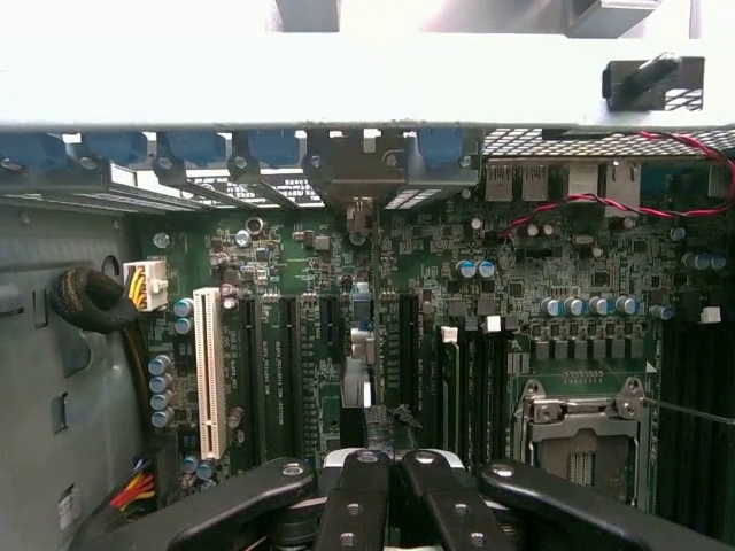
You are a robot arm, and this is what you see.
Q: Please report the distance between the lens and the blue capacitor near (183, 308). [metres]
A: 0.227 meters
